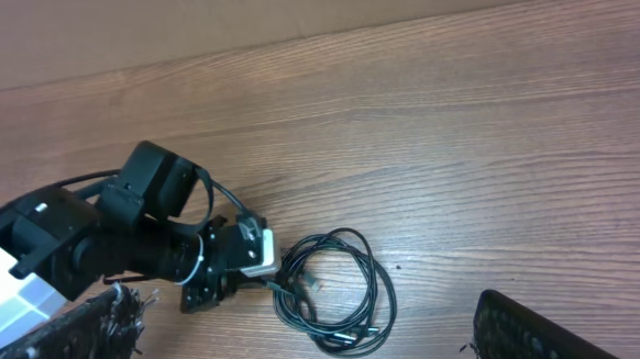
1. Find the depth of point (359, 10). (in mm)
Point (359, 10) sits about 575 millimetres away.
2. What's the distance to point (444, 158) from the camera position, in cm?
Approximately 51.4 centimetres.
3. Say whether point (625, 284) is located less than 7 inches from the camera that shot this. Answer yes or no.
no
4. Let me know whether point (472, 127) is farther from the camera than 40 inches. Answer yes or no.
no
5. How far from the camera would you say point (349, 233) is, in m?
Point (349, 233) sits about 0.514 metres away.
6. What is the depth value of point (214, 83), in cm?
It's 64.5 centimetres away.
